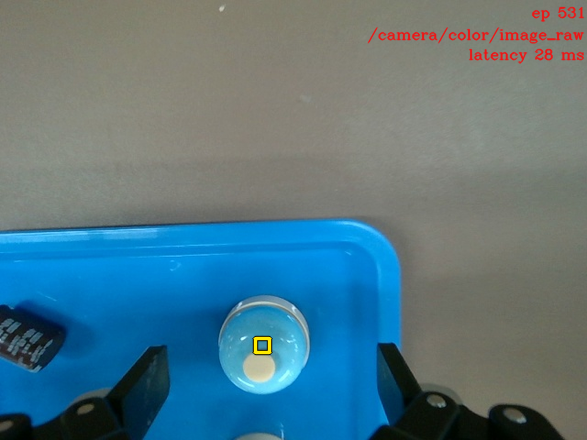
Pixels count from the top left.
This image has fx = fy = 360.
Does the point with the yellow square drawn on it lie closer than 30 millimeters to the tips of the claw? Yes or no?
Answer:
no
